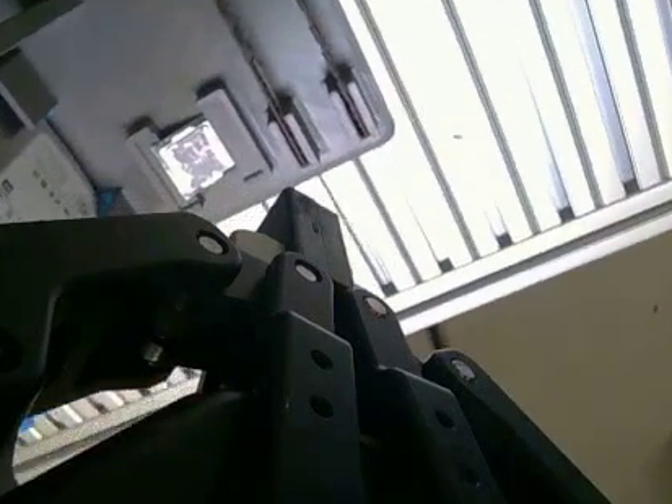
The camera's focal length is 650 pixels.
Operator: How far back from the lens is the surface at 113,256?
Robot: about 3.6 in
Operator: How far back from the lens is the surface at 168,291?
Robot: about 4.0 in
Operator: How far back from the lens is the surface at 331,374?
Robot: about 3.5 in
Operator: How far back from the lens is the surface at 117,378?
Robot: about 3.8 in
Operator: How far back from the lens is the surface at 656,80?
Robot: about 14.4 in
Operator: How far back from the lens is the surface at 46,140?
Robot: about 13.2 in
